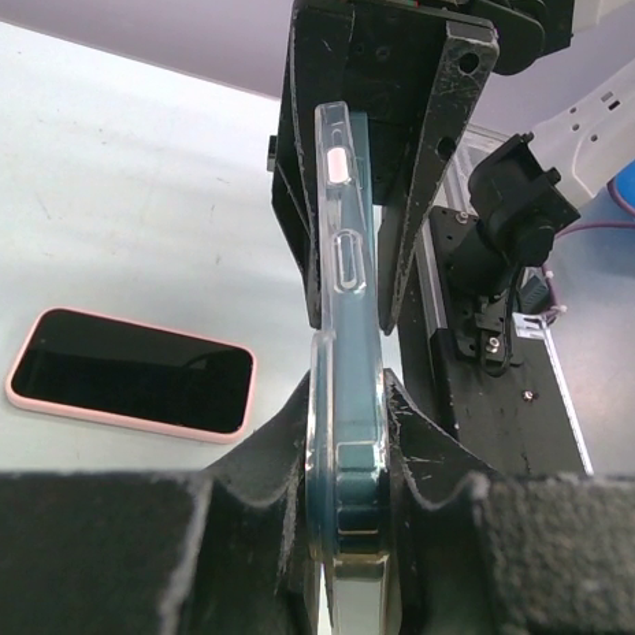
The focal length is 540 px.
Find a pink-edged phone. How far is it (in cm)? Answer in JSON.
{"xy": [89, 367], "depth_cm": 35.2}
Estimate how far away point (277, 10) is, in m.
0.613
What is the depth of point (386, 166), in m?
0.240
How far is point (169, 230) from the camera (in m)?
0.459
